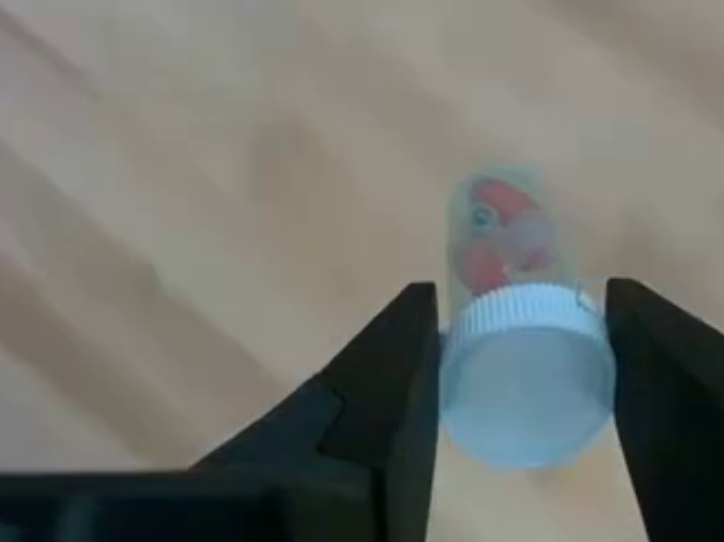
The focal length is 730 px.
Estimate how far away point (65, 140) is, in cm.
31.1
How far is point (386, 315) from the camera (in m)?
0.09
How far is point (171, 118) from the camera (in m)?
0.30
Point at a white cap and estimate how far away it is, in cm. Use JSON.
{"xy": [528, 355], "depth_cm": 9.2}
